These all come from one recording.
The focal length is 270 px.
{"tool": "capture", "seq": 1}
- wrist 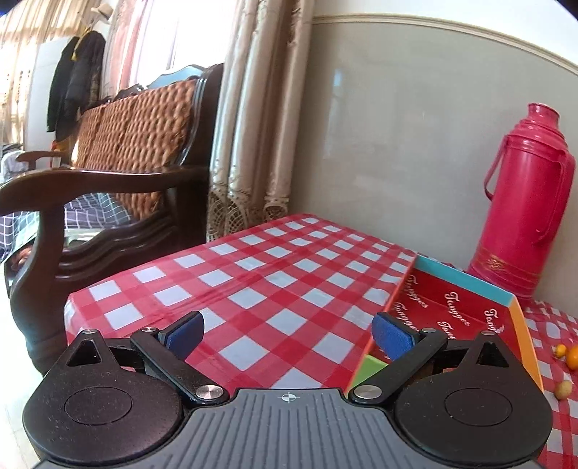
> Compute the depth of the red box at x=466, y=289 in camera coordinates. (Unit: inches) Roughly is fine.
12 inches
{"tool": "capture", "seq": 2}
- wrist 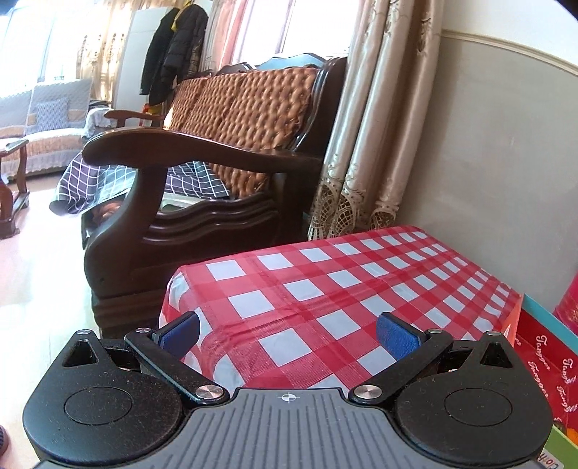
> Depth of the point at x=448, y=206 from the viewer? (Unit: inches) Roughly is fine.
22 inches
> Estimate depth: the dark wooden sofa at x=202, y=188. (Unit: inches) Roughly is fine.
32 inches
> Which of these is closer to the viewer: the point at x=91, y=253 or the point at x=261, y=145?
The point at x=91, y=253
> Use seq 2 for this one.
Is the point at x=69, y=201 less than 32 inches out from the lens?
Yes
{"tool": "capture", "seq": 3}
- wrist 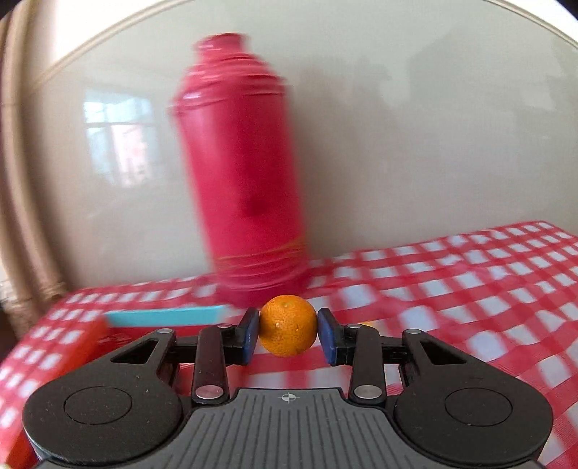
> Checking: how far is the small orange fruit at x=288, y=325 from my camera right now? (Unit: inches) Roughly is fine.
5 inches
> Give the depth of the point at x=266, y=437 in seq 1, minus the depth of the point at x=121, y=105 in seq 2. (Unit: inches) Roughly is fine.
-77 inches
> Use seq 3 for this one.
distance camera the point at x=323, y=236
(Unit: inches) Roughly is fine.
18 inches
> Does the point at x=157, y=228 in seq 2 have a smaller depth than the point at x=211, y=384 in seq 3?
No
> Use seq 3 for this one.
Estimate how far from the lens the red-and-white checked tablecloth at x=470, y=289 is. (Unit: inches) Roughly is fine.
11 inches
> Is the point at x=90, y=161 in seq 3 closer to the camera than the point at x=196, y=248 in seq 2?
Yes
